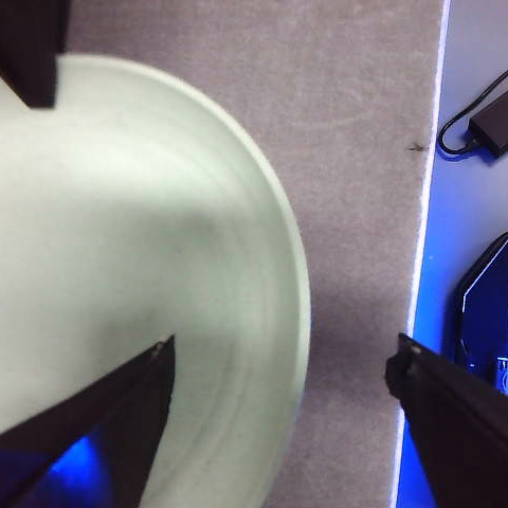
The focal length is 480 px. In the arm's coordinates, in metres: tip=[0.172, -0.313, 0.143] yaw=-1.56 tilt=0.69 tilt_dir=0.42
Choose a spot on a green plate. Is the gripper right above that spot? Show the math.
Green plate: pixel (115, 221)
Where the gripper would land: (308, 356)
Offset right in the image ≈ -0.081 m
Offset up in the image ≈ 0.055 m
Image right, in the arm's axes = (cos(yaw), sin(yaw)) = (cos(-1.56), sin(-1.56)) = (0.011, -1.000)
Image up, in the arm's axes = (-sin(yaw), cos(yaw)) = (1.000, 0.011)
Move = offset right × image right + offset up × image up = -0.081 × (0.011, -1.000) + 0.055 × (1.000, 0.011) = (0.054, 0.082) m
Goal = tip + move = (0.172, -0.313) + (0.054, 0.082) = (0.226, -0.231) m
Length of the move = √(0.054² + 0.082²) = 0.098 m
Lined up (within 0.02 m)? 0.098 ≥ 0.02, so no
